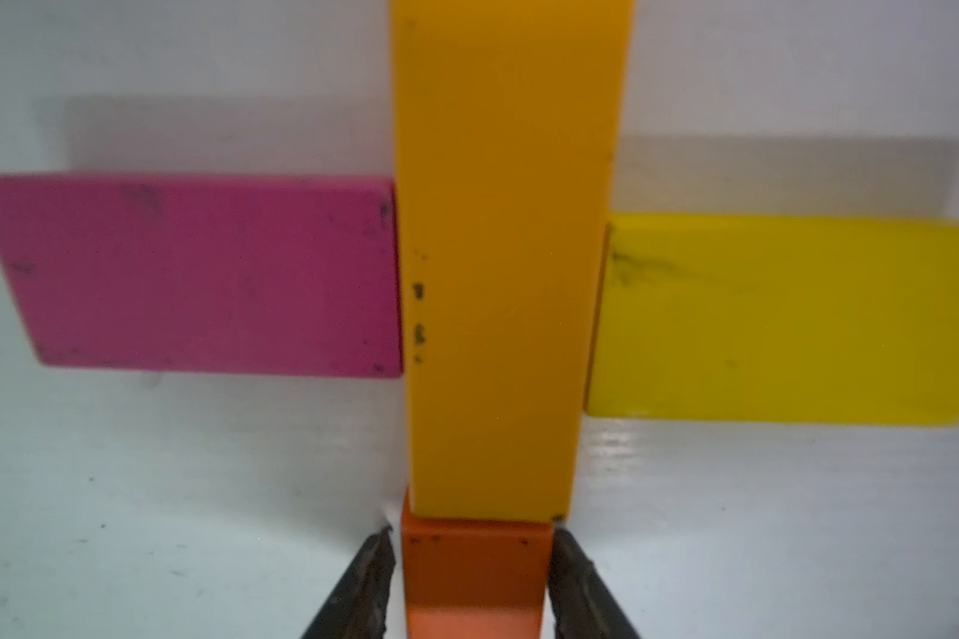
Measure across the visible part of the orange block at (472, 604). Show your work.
True size ≈ 2.8 cm
Endpoints: (405, 598), (542, 612)
Size in the image = √((542 − 405)² + (612 − 598)²) = 138 px
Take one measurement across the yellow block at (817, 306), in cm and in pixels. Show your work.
True size ≈ 3.2 cm
Endpoints: (815, 423), (820, 216)
Size in the image = √((820 − 815)² + (423 − 216)²) = 207 px
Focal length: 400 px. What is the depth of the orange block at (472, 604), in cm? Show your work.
Depth = focal length × true size / size in the image = 400 × 2.8 / 138 = 8.1 cm
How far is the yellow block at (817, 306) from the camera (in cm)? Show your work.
Depth = focal length × true size / size in the image = 400 × 3.2 / 207 = 6.2 cm
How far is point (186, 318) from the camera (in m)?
0.062
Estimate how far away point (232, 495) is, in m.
0.093
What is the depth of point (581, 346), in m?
0.061
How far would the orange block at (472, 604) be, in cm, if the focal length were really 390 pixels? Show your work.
Depth = focal length × true size / size in the image = 390 × 2.8 / 138 = 7.9 cm
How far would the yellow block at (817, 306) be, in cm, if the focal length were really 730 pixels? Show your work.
Depth = focal length × true size / size in the image = 730 × 3.2 / 207 = 11.3 cm
